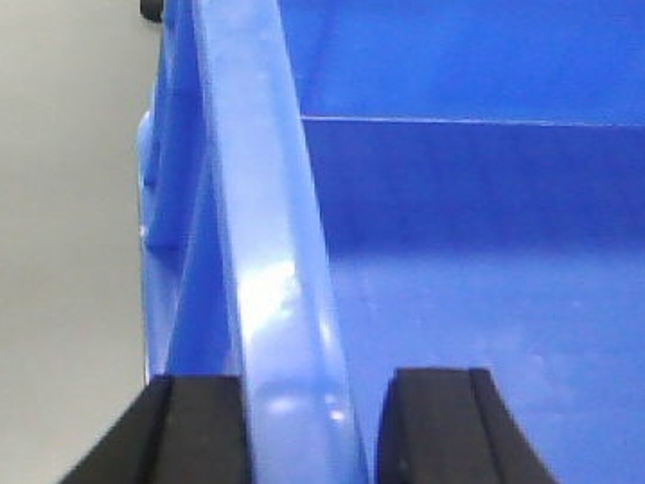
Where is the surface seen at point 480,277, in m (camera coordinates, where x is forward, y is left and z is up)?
(0.348, -0.061, -0.014)

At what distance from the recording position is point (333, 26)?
32.9 centimetres

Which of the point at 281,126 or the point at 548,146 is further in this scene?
the point at 548,146

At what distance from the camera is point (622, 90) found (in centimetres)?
39.2

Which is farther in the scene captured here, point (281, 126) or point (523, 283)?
point (523, 283)

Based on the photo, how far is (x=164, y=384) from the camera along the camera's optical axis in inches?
4.21

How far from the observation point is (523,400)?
1.085ft

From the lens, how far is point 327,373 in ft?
0.325

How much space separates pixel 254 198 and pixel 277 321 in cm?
1.7

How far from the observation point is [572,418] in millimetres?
326

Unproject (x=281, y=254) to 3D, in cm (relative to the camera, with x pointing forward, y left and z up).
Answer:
(10.6, 0.5, -0.1)

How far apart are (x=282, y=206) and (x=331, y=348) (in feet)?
0.062

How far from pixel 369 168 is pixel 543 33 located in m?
0.089

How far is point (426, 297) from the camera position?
1.104 ft

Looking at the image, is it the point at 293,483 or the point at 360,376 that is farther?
the point at 360,376

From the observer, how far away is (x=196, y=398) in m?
0.103

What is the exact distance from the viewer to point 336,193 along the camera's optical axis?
1.234ft

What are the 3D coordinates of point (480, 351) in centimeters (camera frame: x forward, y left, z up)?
(33.2, -5.8, -4.0)

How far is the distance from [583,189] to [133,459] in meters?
0.327

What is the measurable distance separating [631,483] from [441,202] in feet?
0.402

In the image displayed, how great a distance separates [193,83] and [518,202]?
161 mm
